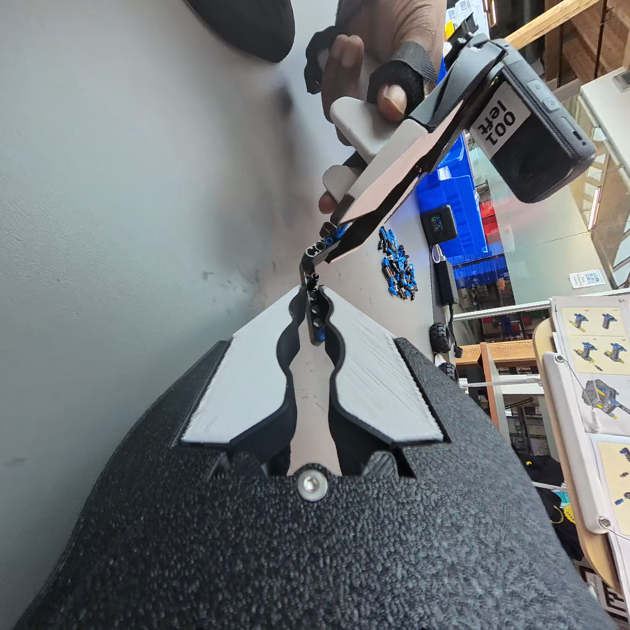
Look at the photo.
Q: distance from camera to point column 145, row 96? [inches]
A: Depth: 4.8in.
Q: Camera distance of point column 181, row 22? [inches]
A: Depth: 5.8in.
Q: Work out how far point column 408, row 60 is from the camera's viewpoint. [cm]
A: It's about 15.0cm away.
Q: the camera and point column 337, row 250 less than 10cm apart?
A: No
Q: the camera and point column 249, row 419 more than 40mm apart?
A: Yes
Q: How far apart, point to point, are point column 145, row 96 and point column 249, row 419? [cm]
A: I get 15.3cm.
